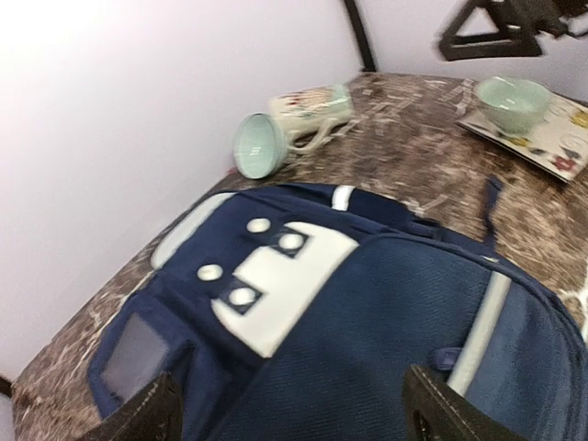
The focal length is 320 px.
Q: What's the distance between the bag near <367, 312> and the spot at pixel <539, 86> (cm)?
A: Approximately 43.3 cm
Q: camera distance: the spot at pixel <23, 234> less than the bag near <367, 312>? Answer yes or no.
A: No
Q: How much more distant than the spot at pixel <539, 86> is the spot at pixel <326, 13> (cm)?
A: Approximately 33.6 cm
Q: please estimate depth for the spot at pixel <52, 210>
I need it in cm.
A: Approximately 44.3 cm
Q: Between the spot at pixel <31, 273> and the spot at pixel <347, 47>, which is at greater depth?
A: The spot at pixel <347, 47>
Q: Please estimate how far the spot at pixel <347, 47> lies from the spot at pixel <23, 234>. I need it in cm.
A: Approximately 84.9 cm
